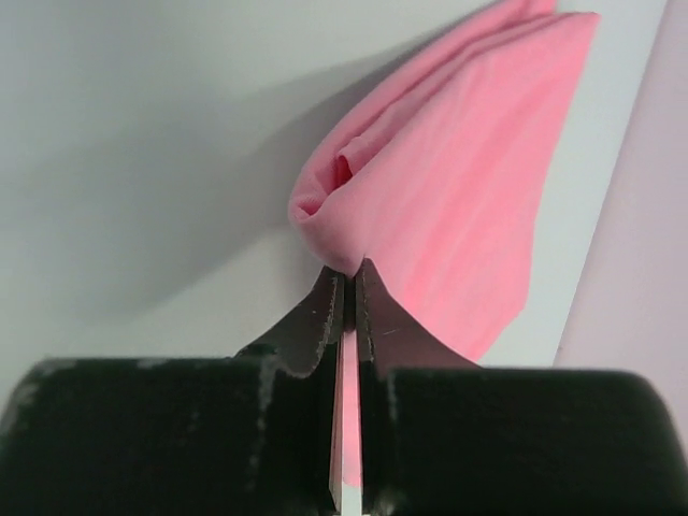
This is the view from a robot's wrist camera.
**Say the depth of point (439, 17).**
17.9 centimeters, roughly.

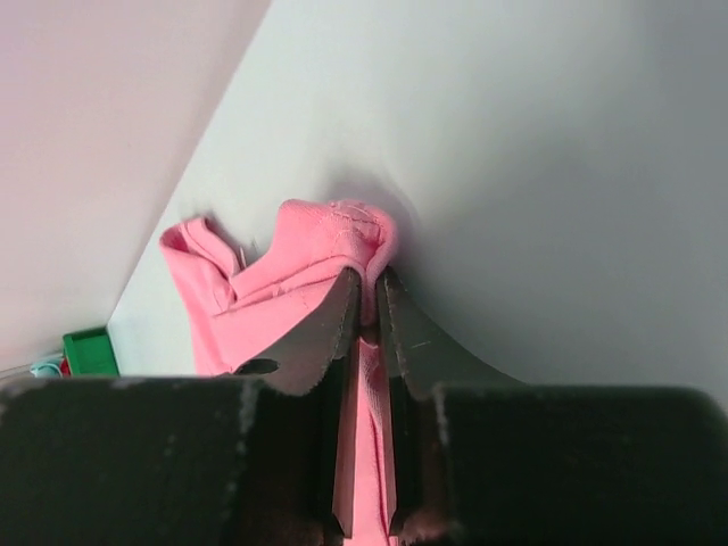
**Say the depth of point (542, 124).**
10.0 centimeters, roughly.

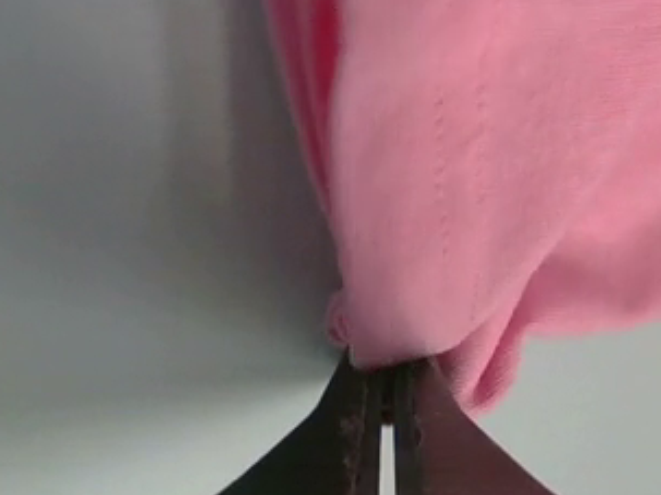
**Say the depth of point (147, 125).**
11.2 centimeters, roughly.

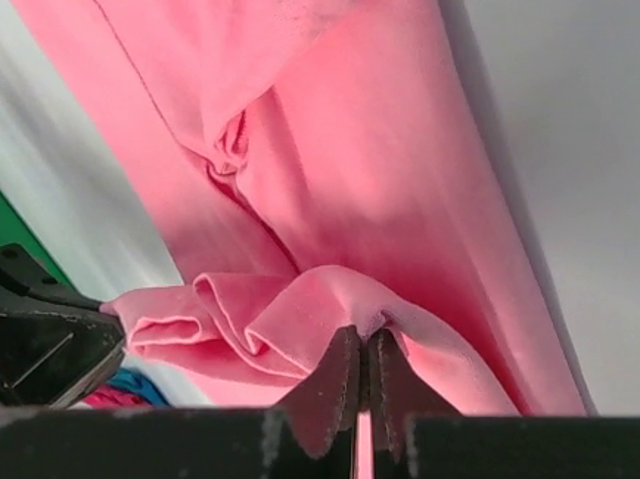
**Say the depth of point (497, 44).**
14.0 centimeters, roughly.

